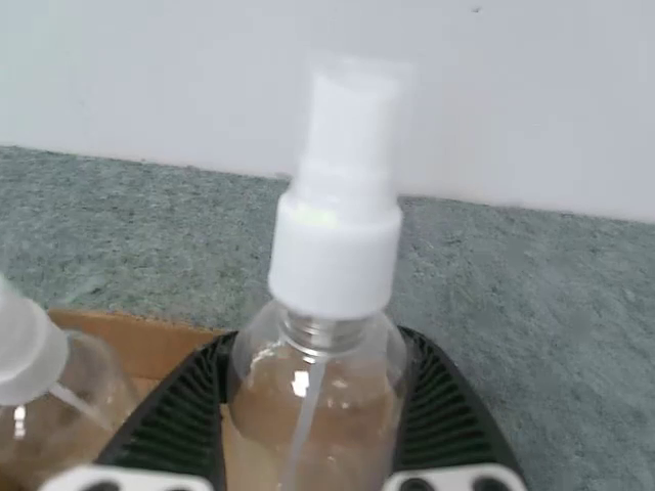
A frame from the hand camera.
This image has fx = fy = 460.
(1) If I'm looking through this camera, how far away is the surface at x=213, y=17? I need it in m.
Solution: I'd estimate 0.349 meters.
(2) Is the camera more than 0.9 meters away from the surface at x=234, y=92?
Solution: No
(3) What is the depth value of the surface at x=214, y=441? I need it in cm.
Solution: It's about 8.9 centimeters away.
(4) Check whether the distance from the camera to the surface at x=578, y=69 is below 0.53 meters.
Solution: Yes
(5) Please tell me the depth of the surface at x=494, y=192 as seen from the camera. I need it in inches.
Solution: 18.1 inches from the camera.
